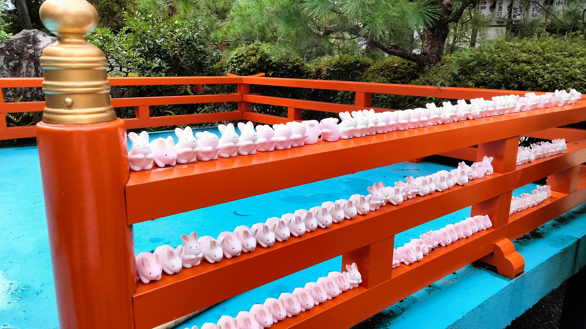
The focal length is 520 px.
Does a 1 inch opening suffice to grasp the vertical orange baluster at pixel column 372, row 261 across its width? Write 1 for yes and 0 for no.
0

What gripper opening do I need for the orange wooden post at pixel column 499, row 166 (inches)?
Somewhere near 4 inches.

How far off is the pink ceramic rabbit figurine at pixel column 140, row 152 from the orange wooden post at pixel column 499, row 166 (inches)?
Around 39 inches.

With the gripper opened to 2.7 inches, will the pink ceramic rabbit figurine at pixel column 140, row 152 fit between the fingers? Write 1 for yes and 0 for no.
1

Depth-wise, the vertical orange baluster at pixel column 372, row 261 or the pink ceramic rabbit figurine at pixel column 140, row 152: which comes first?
Pretty sure it's the pink ceramic rabbit figurine.

